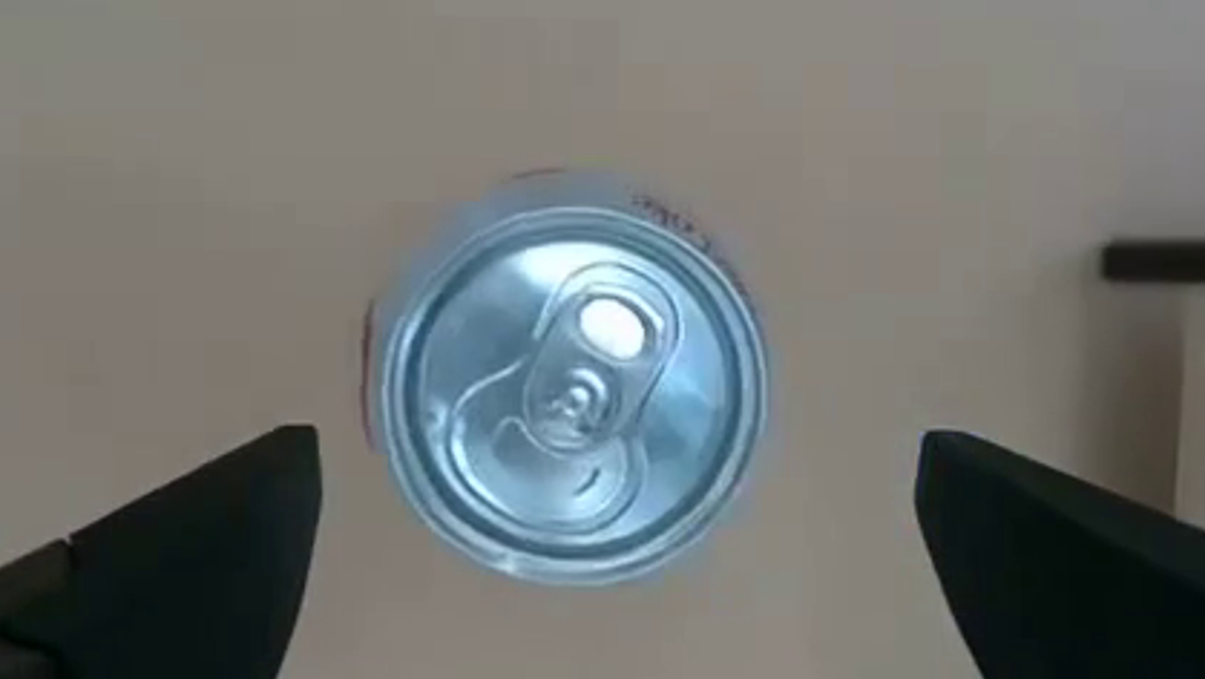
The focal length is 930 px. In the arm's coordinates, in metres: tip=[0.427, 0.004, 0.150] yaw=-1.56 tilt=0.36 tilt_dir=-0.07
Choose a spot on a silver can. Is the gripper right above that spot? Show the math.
Silver can: at (567, 361)
Going straight down, the gripper lands at: (605, 440)
Offset right in the picture ≈ -0.006 m
Offset up in the picture ≈ 0.011 m
Picture right, in the arm's axes = (cos(yaw), sin(yaw)) = (cos(-1.56), sin(-1.56)) = (0.011, -1.000)
Picture up, in the arm's axes = (-sin(yaw), cos(yaw)) = (1.000, 0.011)
Move = offset right × picture right + offset up × picture up = -0.006 × (0.011, -1.000) + 0.011 × (1.000, 0.011) = (0.011, 0.006) m
Target = tip + move = (0.427, 0.004) + (0.011, 0.006) = (0.438, 0.010) m
Distance to move = √(0.011² + 0.006²) = 0.013 m
Lined up (within 0.02 m)? 0.013 < 0.02, so yes
